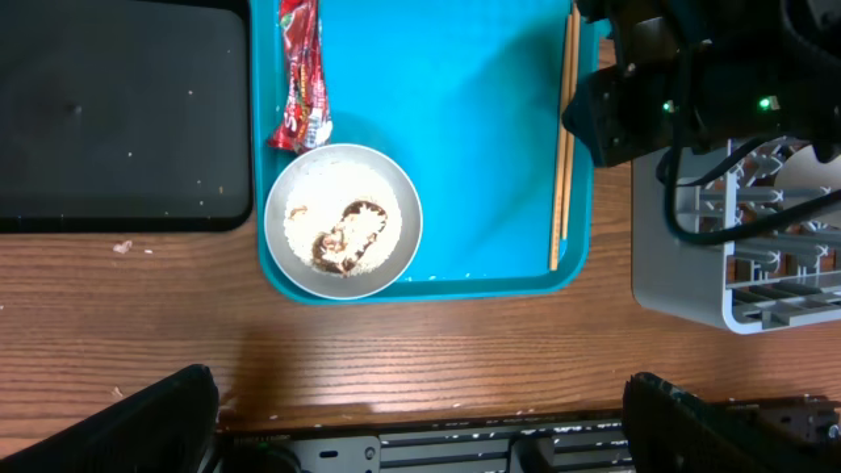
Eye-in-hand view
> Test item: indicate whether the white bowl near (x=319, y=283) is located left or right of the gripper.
Easy: left.
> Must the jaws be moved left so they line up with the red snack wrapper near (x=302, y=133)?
yes
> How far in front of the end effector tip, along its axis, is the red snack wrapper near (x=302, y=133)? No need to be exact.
Approximately 27 cm.
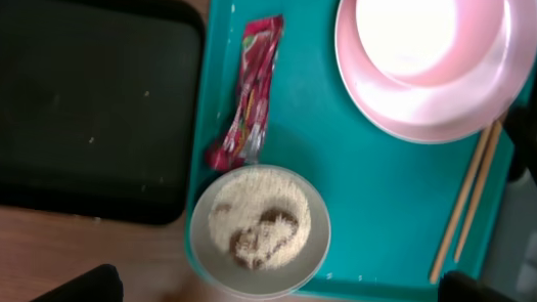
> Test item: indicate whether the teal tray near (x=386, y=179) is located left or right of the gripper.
Easy: right.
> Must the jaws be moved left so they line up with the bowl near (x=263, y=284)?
yes
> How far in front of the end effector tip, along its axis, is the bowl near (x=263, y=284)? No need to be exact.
Approximately 16 cm.
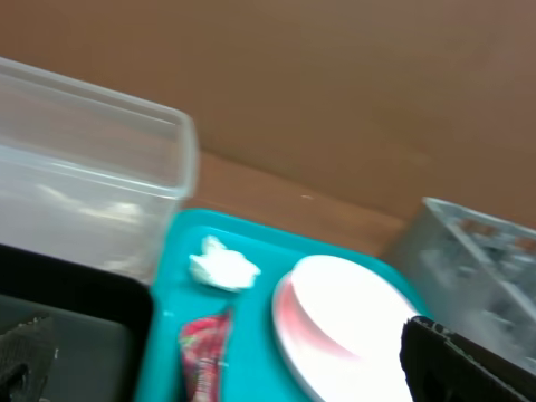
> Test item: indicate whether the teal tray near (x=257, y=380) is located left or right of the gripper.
Easy: right.
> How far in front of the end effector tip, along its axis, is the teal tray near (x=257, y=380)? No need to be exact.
Approximately 12 cm.
